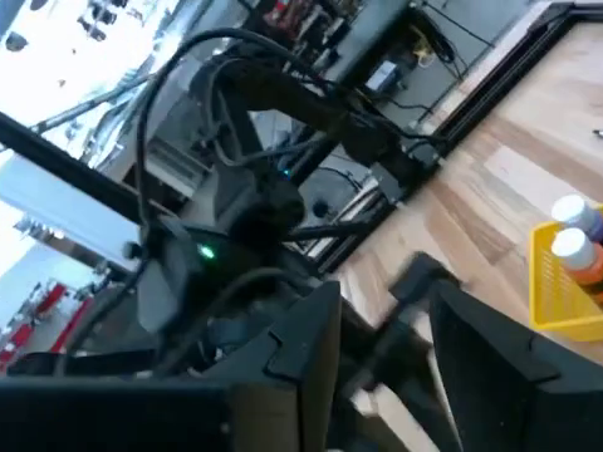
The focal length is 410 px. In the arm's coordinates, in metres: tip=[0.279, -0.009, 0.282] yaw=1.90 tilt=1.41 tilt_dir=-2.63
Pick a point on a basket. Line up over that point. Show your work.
Basket: pixel (594, 328)
Where the gripper would land: below the picture
Error right in the picture ≈ 0.000 m
Error up in the picture ≈ 0.145 m
Picture right, in the arm's axes = (cos(yaw), sin(yaw)) = (cos(1.90), sin(1.90)) = (-0.323, 0.946)
Picture up, in the arm's axes = (-sin(yaw), cos(yaw)) = (-0.946, -0.323)
Move = error right × picture right + error up × picture up = 0.000 × (-0.323, 0.946) + 0.145 × (-0.946, -0.323) = (-0.137, -0.047) m
New position = tip + move = (0.279, -0.009) + (-0.137, -0.047) = (0.142, -0.056) m
Length of the move = √((-0.137)² + (-0.047)²) = 0.145 m
Lined up before the move (within 0.02 m)? 0.145 ≥ 0.02, so no
